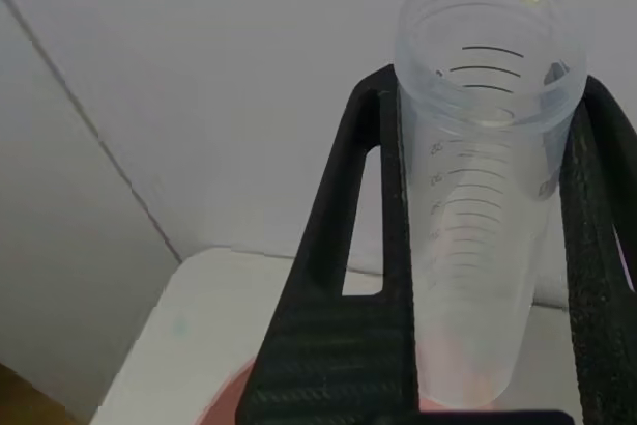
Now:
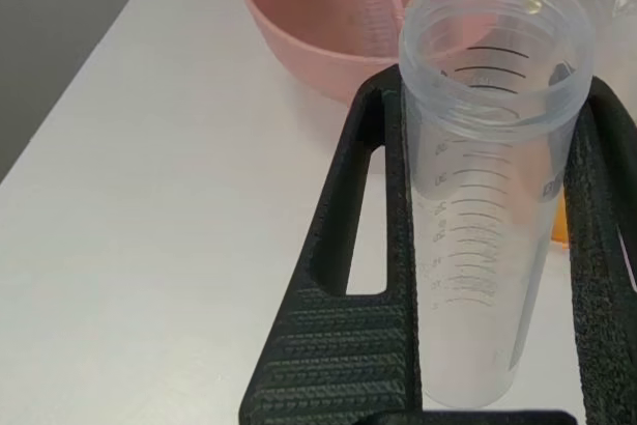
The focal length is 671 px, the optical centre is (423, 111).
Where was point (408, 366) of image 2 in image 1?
on the gripper
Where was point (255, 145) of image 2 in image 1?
out of view
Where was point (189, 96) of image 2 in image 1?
out of view
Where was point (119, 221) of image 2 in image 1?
out of view
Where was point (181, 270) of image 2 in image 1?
out of view
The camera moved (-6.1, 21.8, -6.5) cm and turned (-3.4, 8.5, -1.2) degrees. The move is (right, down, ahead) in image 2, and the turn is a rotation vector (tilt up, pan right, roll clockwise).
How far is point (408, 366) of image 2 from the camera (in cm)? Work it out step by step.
In image 1: it moves with the camera, so can't triangulate
Estimated depth ~ 7.1 cm
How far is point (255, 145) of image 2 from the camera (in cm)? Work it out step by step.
In image 1: out of view, so can't triangulate
Estimated depth ~ 37.9 cm
